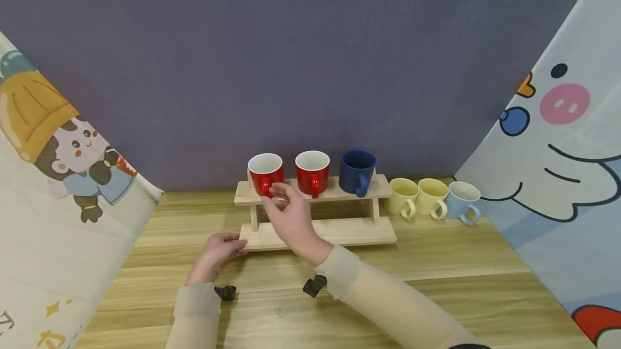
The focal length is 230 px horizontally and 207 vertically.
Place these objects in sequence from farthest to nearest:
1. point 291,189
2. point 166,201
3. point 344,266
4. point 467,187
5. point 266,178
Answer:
point 166,201, point 467,187, point 266,178, point 291,189, point 344,266

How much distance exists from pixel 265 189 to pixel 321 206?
10.46 inches

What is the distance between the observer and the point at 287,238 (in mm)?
388

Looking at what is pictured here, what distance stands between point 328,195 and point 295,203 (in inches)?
6.61

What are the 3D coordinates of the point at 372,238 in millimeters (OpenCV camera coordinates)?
(158, 174, 556)

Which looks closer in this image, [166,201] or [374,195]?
[374,195]

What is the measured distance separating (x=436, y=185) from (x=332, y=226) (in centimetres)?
32.3

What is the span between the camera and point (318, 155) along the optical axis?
1.730 ft

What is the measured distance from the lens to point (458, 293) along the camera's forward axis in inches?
19.57

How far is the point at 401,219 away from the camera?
672mm

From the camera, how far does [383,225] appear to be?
588mm

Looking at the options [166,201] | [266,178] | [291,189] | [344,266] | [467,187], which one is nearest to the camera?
[344,266]

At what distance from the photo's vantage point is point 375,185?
583mm

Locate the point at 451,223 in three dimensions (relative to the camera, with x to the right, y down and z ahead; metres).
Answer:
(0.417, 0.156, 0.658)

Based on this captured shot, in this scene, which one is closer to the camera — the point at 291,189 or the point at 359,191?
the point at 291,189

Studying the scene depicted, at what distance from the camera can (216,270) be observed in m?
0.468

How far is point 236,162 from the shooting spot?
63.2 cm

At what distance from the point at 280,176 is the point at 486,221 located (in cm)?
60.9

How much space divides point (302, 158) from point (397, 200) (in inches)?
12.34

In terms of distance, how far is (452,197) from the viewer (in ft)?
2.052

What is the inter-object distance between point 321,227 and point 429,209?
328 millimetres

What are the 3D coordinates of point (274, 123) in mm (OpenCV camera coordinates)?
(-79, -132, 527)

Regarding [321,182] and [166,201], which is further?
[166,201]
